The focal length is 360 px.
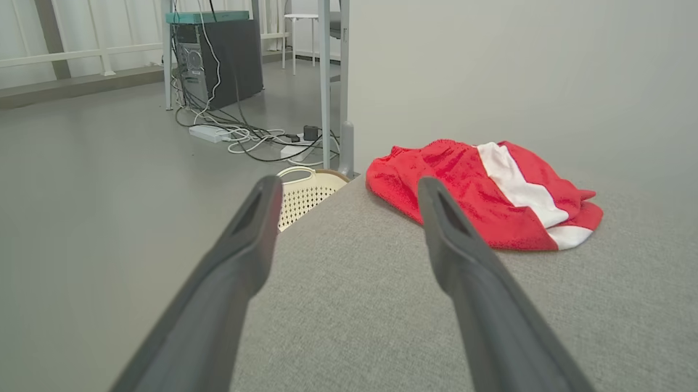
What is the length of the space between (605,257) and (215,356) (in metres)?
0.35

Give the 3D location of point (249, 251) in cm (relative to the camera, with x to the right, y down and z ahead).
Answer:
(-2.1, 1.2, 7.9)

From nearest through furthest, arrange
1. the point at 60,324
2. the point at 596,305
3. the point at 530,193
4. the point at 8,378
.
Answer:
the point at 596,305 < the point at 530,193 < the point at 8,378 < the point at 60,324

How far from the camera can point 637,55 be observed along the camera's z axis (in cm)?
60.6

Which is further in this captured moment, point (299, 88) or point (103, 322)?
point (299, 88)

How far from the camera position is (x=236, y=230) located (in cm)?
8.6

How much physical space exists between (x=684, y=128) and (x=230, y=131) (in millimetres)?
1594

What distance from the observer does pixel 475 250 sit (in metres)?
0.08

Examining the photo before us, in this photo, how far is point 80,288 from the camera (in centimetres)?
89.7

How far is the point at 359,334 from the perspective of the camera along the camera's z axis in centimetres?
26.1

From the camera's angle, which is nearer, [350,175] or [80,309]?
[80,309]

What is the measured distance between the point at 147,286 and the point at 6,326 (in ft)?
0.88

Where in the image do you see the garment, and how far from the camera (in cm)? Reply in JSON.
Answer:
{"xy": [488, 202], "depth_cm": 37.9}

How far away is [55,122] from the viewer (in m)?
1.98

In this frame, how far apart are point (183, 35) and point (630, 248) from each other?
79.44 inches

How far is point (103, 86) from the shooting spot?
2.43 meters

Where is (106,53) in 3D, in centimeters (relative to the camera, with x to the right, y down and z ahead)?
(-166.3, -97.2, 235.0)

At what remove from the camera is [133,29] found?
2.42 metres
